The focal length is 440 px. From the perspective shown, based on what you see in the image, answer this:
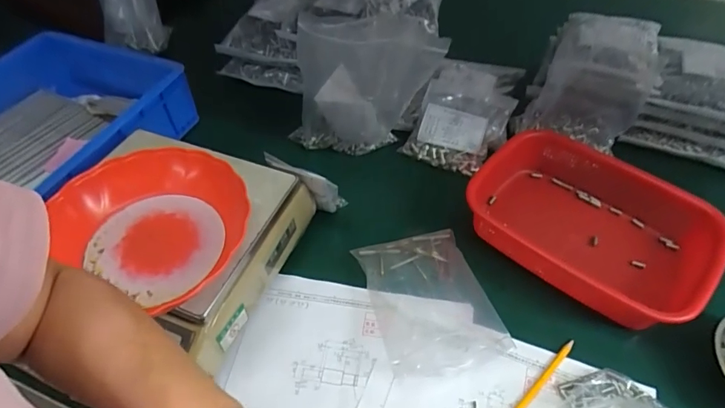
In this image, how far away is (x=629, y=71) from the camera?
2.075ft

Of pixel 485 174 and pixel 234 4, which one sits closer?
pixel 485 174

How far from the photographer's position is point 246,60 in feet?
2.495

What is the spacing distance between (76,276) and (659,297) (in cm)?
59.7

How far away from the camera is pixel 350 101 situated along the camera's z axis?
1.952ft

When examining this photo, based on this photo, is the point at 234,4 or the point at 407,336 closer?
the point at 407,336

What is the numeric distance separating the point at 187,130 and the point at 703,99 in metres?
0.759

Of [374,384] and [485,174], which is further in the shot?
[485,174]

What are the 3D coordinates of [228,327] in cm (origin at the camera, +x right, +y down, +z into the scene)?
(-14.4, 13.2, 47.2)

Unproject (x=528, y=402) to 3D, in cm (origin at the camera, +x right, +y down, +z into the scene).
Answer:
(17.8, 21.4, 47.5)

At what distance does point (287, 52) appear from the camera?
0.740 metres

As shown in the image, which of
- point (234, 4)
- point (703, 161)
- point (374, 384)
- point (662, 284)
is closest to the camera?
point (374, 384)

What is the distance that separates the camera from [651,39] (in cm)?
65.5

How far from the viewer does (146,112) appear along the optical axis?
0.650m

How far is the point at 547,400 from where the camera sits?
0.473 meters

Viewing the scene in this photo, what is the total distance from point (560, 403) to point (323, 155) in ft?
1.554

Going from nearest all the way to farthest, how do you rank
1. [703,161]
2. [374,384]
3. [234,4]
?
1. [374,384]
2. [703,161]
3. [234,4]

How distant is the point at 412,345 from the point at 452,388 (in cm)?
6.4

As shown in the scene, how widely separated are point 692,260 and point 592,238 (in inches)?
4.53

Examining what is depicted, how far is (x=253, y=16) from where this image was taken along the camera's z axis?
0.746 metres

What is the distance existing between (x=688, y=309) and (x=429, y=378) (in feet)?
0.919

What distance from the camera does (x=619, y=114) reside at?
0.639 m

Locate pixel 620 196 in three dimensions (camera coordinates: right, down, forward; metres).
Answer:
(0.360, -0.011, 0.616)
